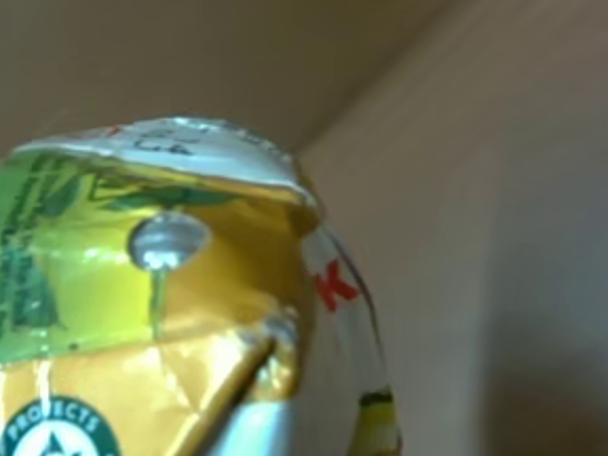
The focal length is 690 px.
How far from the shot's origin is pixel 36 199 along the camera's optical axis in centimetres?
7.1

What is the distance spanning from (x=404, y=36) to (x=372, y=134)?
4.2cm

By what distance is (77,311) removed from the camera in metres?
0.061

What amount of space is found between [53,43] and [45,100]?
2.2cm

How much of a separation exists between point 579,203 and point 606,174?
0.043 feet

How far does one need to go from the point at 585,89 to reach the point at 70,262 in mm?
243

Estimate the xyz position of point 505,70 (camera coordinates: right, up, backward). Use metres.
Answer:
(0.078, 0.061, -0.283)

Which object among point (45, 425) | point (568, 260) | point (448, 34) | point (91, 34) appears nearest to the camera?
point (45, 425)

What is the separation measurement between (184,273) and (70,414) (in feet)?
0.053

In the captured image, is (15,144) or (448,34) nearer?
(15,144)

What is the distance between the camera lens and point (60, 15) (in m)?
0.212

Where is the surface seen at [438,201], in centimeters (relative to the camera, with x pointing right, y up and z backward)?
(5.3, 1.0, -28.4)

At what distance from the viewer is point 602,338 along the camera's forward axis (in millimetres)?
242

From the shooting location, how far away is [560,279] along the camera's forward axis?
25.4cm

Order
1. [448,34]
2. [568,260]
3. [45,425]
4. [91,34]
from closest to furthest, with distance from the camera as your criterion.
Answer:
[45,425] < [91,34] < [568,260] < [448,34]

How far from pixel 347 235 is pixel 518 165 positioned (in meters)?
0.073

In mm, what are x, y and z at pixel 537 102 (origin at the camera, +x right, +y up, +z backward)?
(87, 47, -274)

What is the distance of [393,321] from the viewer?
28.1 centimetres

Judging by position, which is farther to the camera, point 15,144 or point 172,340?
point 15,144

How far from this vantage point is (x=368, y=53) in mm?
302

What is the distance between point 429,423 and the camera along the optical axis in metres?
0.264

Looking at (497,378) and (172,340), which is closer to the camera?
(172,340)

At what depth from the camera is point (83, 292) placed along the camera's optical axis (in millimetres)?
62
